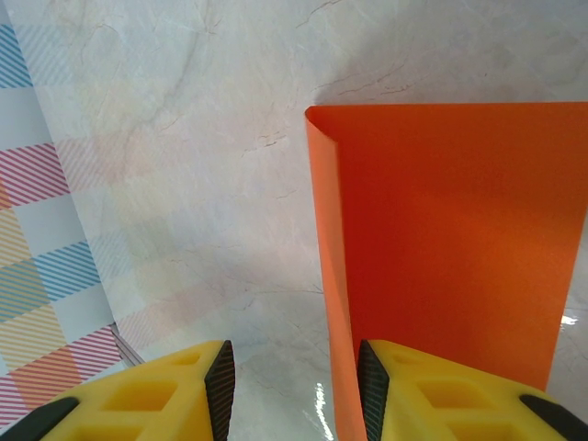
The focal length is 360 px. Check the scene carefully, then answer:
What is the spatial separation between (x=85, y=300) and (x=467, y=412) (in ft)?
2.418

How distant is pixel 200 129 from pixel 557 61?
181mm

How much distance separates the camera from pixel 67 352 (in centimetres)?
65.3

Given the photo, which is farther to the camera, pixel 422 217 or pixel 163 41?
pixel 163 41

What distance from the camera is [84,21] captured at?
11.94 inches

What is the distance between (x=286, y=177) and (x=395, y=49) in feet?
0.260

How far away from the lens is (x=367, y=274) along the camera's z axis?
0.151 metres

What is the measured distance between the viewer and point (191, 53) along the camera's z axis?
20.3 centimetres

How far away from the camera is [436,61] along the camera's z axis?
110mm

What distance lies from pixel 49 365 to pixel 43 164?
1.153 feet

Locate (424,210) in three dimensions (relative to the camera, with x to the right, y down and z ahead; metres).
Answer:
(0.047, -0.004, 0.125)

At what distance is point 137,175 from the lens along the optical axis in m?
0.328

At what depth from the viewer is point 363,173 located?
0.138 m

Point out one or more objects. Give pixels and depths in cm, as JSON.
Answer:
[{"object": "pale bench", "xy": [184, 139], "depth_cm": 24.1}, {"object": "orange sheet", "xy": [441, 240], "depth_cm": 12.4}]

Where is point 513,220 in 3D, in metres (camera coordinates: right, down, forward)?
(0.066, -0.001, 0.107)

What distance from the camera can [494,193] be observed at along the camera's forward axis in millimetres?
108

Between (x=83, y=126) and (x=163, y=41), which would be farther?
(x=83, y=126)
